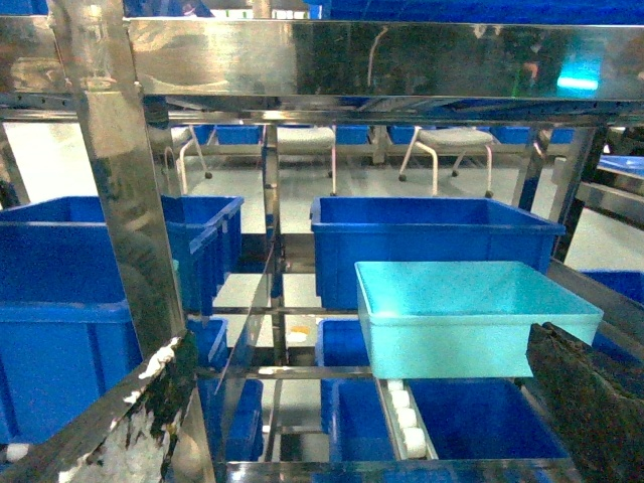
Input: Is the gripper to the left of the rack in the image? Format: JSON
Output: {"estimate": false}
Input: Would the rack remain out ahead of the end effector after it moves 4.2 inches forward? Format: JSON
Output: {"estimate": true}
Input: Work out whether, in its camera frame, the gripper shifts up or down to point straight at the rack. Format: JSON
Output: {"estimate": "up"}
